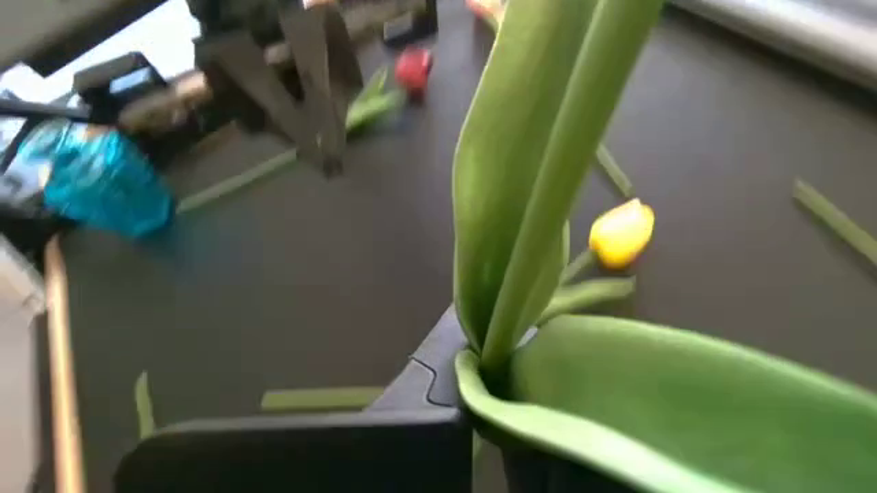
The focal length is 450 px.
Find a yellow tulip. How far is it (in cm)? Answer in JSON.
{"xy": [622, 228], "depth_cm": 32.6}
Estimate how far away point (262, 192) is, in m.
0.49
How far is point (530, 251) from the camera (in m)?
0.08
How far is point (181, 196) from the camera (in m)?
0.52
